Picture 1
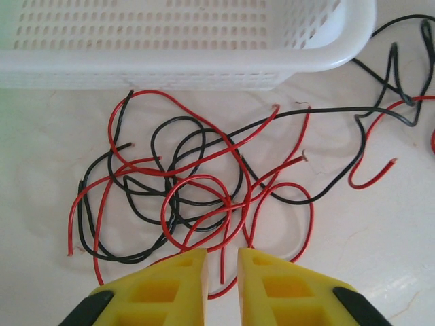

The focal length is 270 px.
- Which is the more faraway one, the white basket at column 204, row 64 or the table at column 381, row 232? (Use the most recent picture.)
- The table
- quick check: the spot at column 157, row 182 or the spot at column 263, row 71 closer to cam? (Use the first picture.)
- The spot at column 263, row 71
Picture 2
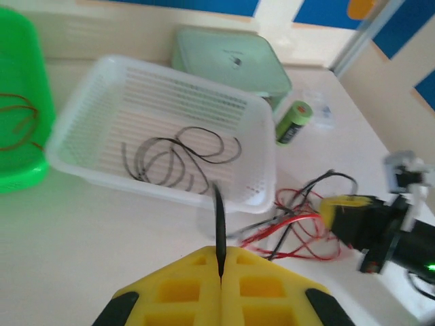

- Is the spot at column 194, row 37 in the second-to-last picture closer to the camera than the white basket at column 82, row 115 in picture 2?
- Yes
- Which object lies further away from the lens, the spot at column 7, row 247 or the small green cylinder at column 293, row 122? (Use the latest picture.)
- The small green cylinder at column 293, row 122
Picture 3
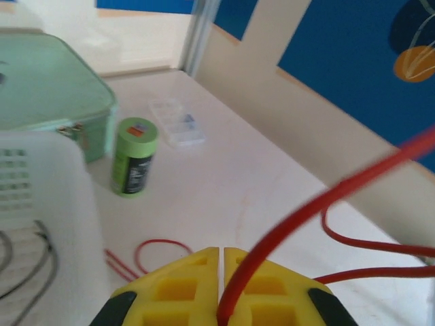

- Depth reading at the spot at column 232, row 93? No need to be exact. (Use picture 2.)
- About 54 centimeters
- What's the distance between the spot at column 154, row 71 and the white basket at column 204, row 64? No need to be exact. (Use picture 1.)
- About 3 centimeters
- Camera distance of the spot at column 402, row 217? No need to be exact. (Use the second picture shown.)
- About 29 centimeters
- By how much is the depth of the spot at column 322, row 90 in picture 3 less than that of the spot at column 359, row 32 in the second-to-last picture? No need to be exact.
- 27 centimeters
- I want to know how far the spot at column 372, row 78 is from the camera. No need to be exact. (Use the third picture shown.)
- About 50 centimeters
